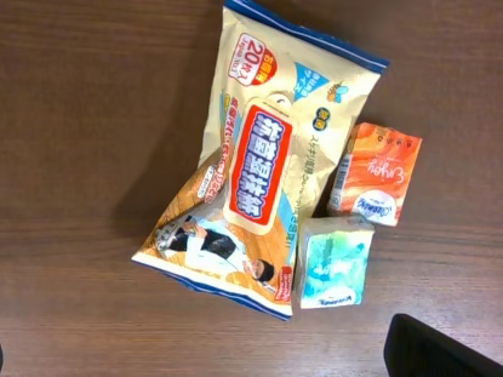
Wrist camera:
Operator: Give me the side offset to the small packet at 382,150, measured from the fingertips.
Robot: Measured sideways from the fingers, the position of the small packet at 382,150 is 14.9 cm right.
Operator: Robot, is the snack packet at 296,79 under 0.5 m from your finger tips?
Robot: Yes.
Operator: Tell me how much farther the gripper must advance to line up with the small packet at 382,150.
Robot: Ignoring sideways offset, the small packet at 382,150 is ahead of the fingertips along the tool axis by 22.8 cm.
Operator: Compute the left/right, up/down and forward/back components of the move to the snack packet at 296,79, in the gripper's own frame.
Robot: The TCP reaches the snack packet at 296,79 after a tool-frame translation of 7.7 cm right, 2.3 cm up and 24.0 cm forward.
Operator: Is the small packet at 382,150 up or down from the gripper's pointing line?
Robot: In the gripper's frame, the vertical direction toward the small packet at 382,150 is down.
